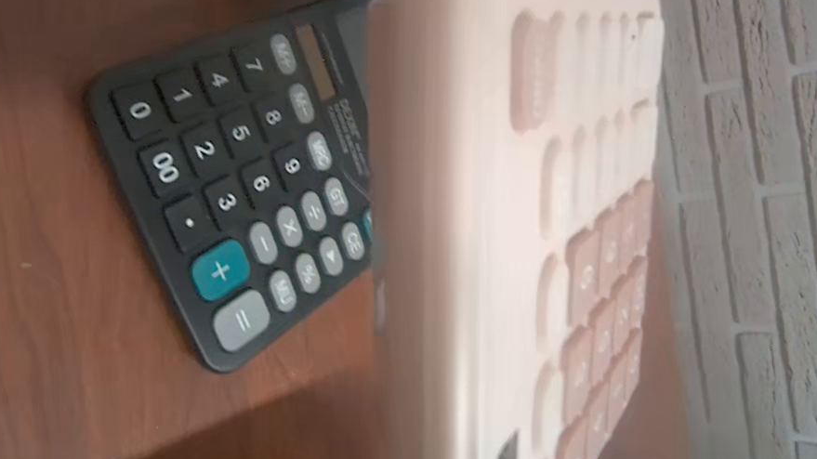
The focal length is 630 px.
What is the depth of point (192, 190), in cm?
24.4
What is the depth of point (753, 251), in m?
0.715
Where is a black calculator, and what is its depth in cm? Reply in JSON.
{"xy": [234, 122], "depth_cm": 25.6}
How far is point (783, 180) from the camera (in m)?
0.697
